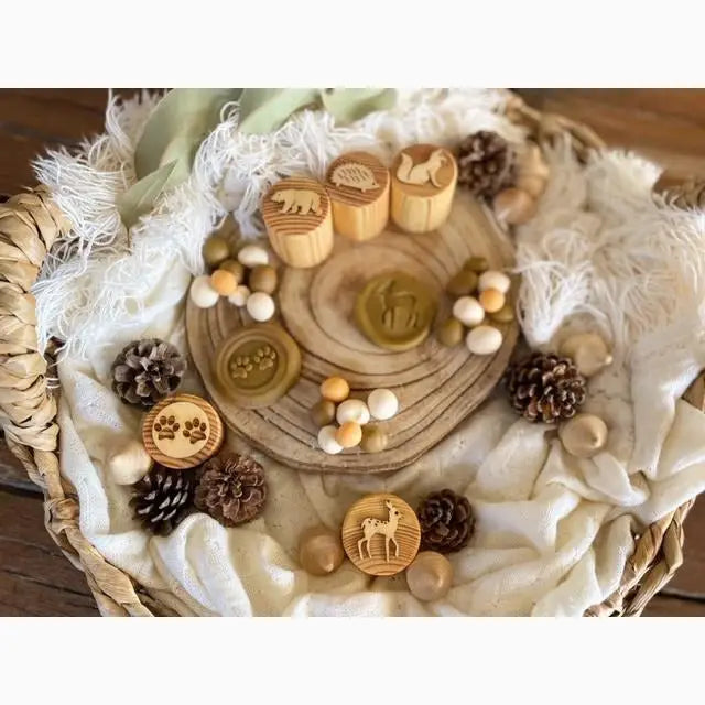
The deer imprint disc seen at <381, 534> lies at a distance from the round wooden stamp seen at <299, 220> of about 6.2 in.
The camera is separated from the wooden tree slice by 24.5 in.
Along the camera's viewing axis, the deer imprint disc seen at <381, 534> is 22.9 in out.
The camera depth at the round wooden stamp seen at <299, 220> is 24.1 in.
